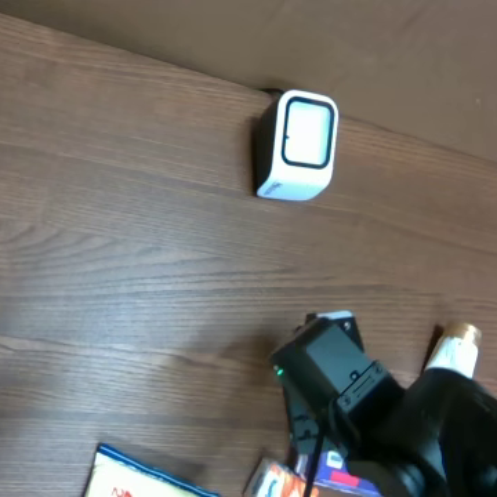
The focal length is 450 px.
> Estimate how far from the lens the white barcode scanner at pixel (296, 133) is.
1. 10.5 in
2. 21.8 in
2
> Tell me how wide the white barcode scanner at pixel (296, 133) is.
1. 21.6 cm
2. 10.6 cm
2
